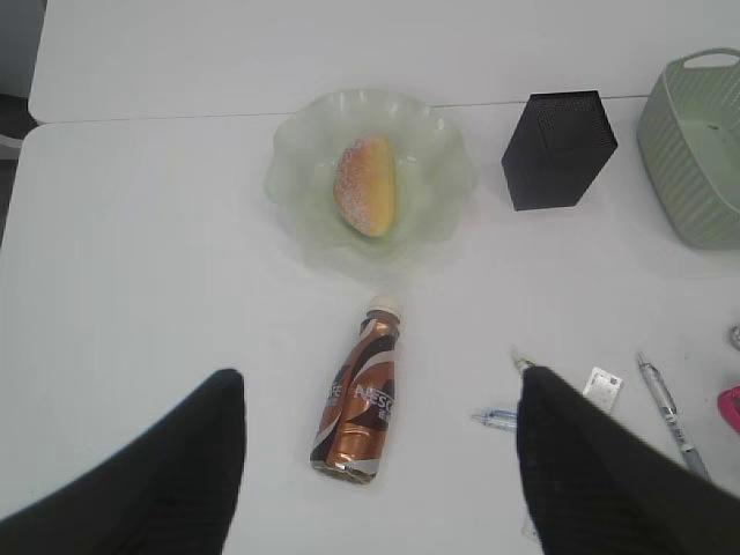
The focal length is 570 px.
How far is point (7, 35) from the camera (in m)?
1.304
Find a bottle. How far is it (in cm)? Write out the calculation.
Pixel: (364, 394)
Edges: (332, 384), (394, 403)
Size in pixels = √((394 − 332)² + (403 − 384)²) = 65 px
Physical size ≈ 5.6 cm
Depth = focal length × physical size / size in pixels = 570 × 5.6 / 65 = 49.1 cm
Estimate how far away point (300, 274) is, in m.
0.589
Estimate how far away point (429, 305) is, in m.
0.581
